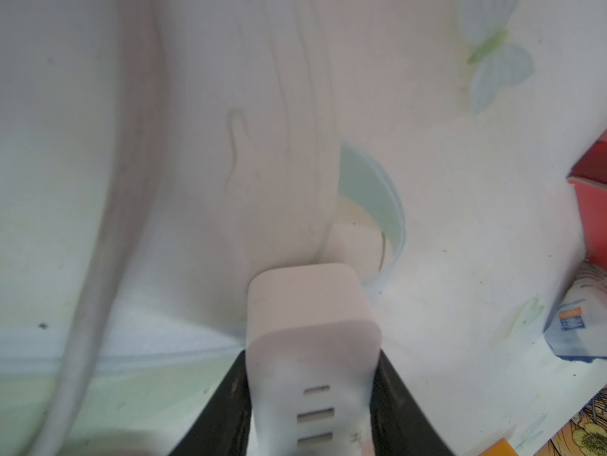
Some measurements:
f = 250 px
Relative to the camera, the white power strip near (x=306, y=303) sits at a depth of 7.6cm.
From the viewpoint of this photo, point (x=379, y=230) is 10.1cm away.
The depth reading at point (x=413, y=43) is 7.4cm.
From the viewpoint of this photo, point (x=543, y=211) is 13.7cm away.
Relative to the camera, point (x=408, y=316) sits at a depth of 13.4cm.
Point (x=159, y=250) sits 7.5cm from the camera.
